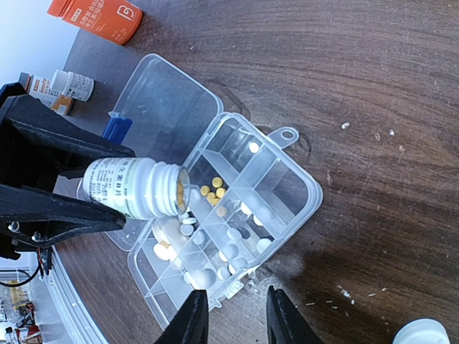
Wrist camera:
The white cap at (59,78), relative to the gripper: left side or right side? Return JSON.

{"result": "left"}

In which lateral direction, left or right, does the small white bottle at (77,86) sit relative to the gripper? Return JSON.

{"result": "left"}

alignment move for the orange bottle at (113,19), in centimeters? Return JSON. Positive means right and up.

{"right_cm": -13.3, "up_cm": 15.4}

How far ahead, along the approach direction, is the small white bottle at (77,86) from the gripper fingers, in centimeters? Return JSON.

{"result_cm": 22.6}

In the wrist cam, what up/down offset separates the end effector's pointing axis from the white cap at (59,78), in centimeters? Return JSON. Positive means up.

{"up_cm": 9.8}

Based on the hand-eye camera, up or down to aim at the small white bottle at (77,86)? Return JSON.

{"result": "up"}

